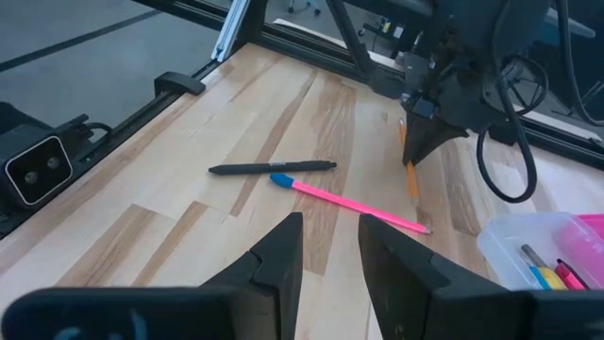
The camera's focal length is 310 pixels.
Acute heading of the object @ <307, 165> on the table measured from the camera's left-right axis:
18 deg
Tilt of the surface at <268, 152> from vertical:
90 deg
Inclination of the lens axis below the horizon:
41 deg
